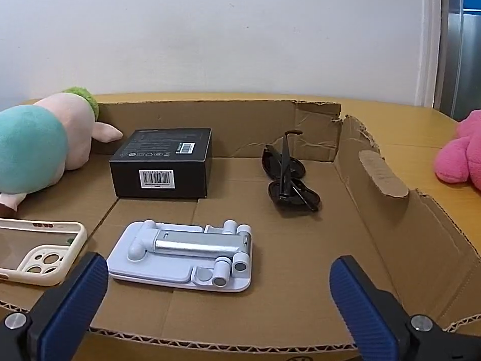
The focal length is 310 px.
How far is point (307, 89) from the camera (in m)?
0.887
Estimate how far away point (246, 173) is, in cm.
38.0
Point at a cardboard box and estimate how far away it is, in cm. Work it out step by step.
Position in the image: (158, 163)
Opposite edges: (110, 163), (211, 163)
Size in pixels = 211 - 110 = 101 px
Real size: about 10.5 cm
Distance = focal length * real size / size in pixels = 310 * 10.5 / 101 = 32.2 cm
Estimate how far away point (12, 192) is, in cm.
27.9
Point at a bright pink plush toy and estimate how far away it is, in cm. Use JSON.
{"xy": [475, 160], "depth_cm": 32.6}
